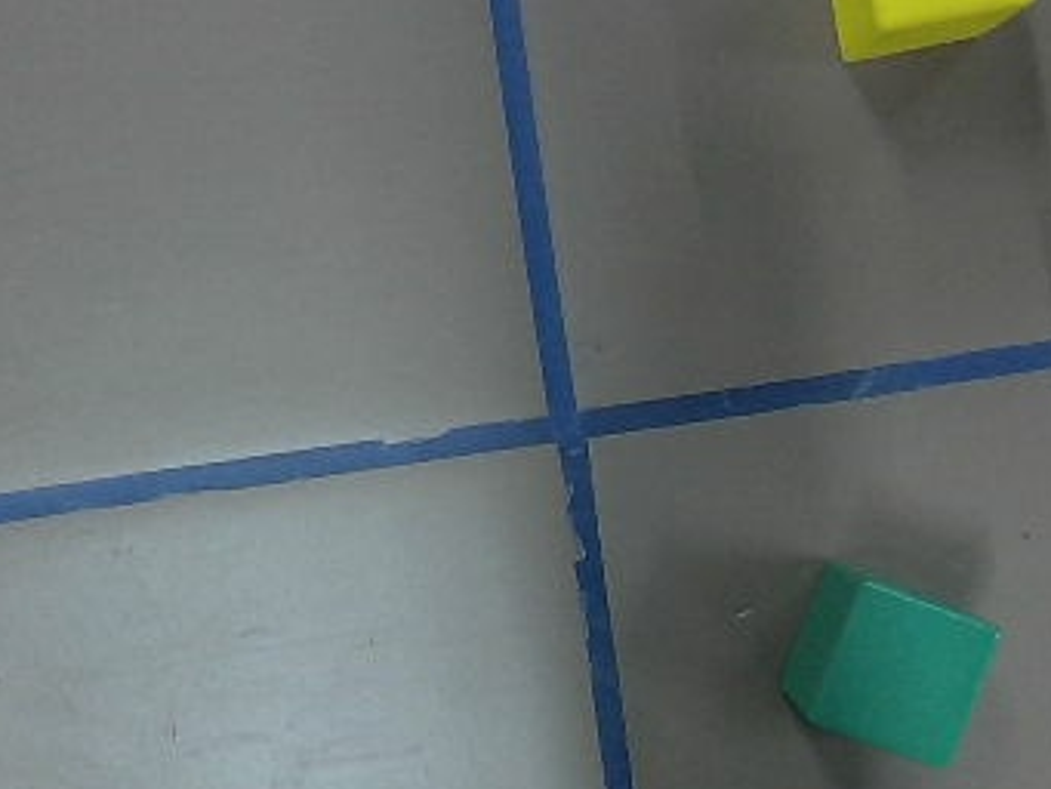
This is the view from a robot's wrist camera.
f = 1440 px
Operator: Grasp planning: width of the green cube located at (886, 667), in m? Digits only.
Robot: 0.059
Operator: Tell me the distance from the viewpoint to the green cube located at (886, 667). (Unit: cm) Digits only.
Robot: 44.4
